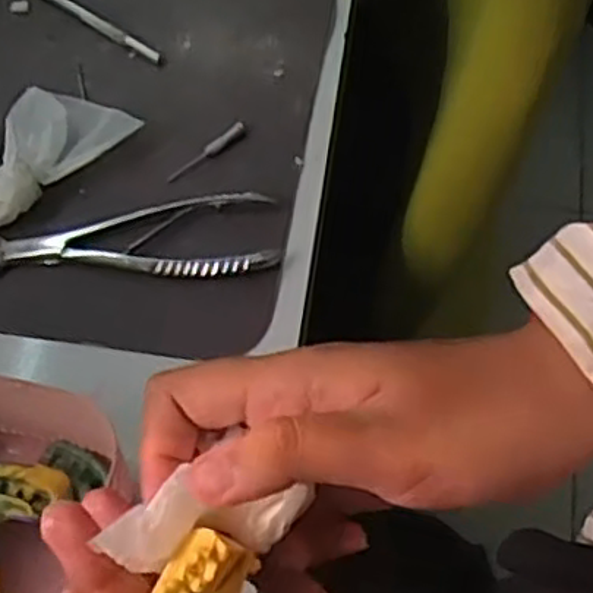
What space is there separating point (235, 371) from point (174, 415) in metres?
0.022

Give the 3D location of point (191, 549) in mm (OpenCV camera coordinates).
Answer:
(-28, 66, 230)

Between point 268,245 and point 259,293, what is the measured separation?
30mm

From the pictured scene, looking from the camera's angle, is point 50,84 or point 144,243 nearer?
point 144,243

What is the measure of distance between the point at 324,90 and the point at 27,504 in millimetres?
324

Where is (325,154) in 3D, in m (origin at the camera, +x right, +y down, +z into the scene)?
(0.019, -0.090, 0.572)

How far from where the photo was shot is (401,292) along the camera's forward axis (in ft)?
2.217

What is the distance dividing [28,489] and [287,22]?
35.5 centimetres

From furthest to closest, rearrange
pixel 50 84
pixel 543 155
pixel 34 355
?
1. pixel 543 155
2. pixel 50 84
3. pixel 34 355

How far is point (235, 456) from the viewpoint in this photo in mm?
224

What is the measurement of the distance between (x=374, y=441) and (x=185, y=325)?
1.013 feet

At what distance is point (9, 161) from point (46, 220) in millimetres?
40

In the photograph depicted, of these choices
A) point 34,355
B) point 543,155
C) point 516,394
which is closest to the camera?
point 516,394

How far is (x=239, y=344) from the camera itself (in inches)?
20.29

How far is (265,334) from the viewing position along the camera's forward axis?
1.697 feet

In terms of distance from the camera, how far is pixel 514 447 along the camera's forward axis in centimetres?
22.6

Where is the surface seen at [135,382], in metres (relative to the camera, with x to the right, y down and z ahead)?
(-0.092, 0.049, 0.506)

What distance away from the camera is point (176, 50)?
0.608 meters

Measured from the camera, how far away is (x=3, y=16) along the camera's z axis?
2.040 ft

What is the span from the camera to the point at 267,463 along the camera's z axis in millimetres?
216

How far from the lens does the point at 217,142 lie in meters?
0.562

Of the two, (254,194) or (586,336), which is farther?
(254,194)
